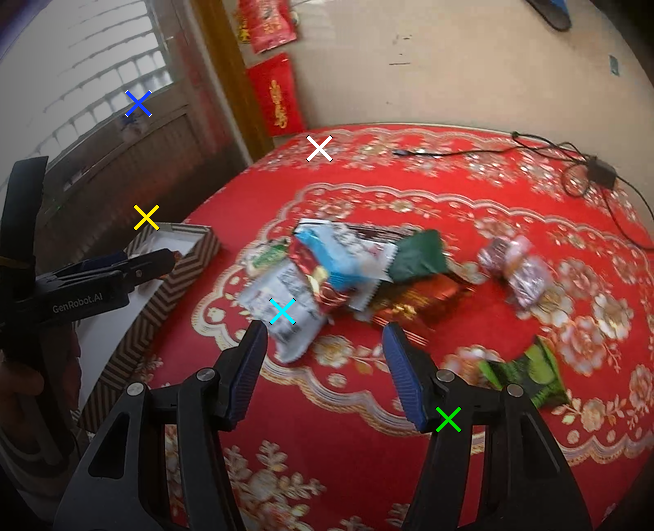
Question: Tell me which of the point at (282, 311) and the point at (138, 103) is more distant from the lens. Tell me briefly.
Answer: The point at (138, 103) is the more distant one.

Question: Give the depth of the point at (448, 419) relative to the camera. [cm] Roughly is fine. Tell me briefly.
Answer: I'd say 6 centimeters.

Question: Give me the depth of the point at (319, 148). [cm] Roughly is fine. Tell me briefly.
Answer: Depth: 51 centimeters.

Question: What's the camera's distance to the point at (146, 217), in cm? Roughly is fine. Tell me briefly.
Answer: About 53 centimeters.

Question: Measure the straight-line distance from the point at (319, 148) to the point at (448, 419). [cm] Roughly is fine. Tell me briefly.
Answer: Roughly 54 centimeters.

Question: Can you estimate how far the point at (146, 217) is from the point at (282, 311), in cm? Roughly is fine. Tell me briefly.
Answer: Close to 57 centimeters.

